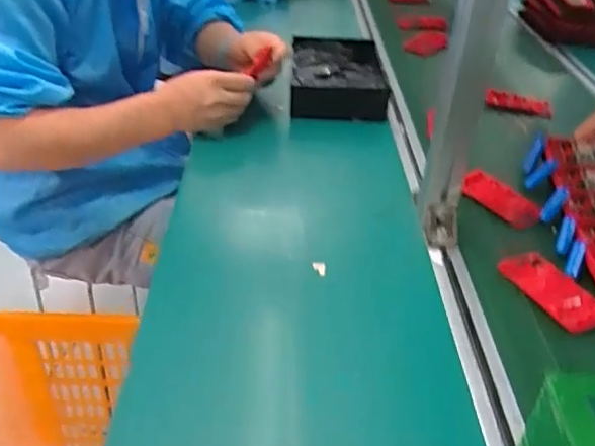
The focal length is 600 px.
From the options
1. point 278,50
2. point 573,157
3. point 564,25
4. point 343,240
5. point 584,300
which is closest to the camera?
point 584,300

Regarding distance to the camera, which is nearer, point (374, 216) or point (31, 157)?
point (31, 157)

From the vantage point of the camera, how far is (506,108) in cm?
106.5

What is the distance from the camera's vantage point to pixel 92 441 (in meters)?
1.204

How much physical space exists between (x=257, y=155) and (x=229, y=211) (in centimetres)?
13.0

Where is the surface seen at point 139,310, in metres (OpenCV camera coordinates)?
(-0.280, 0.158, 1.078)

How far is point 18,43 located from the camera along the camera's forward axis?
80.3cm

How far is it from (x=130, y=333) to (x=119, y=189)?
0.816ft

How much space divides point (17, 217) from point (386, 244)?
0.602 metres

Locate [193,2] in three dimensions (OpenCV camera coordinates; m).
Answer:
(-0.191, -0.409, 1.169)

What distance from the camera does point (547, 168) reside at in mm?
800

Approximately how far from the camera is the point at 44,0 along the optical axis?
822 millimetres

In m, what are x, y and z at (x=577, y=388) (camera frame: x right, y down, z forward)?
(0.189, 0.112, 0.386)

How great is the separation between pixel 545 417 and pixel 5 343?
0.962m

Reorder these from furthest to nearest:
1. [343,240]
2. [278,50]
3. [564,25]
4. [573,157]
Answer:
[564,25] > [343,240] > [278,50] > [573,157]

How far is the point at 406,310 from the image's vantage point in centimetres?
105.3

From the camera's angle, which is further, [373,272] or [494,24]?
[373,272]

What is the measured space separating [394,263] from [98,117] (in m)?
0.531

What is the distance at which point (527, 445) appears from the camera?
0.424 meters

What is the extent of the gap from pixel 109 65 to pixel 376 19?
923mm

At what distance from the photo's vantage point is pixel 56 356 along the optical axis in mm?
1092

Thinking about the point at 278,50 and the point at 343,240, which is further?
the point at 343,240

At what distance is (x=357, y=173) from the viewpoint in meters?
1.068
